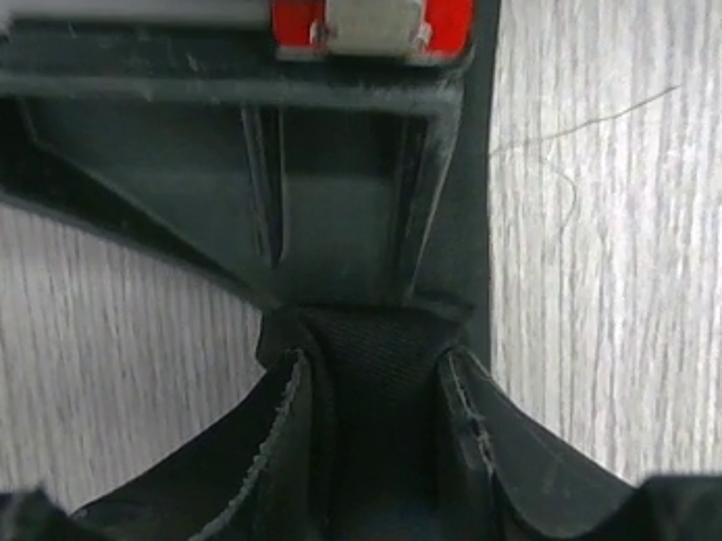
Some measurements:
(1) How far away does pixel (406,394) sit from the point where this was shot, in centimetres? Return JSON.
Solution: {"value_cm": 14.3}
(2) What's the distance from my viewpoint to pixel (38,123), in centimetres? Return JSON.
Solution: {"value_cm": 11.6}
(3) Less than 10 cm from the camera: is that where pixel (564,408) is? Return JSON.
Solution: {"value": false}
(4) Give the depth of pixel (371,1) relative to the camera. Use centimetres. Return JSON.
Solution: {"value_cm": 7.9}
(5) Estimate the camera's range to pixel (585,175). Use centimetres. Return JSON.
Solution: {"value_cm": 16.4}
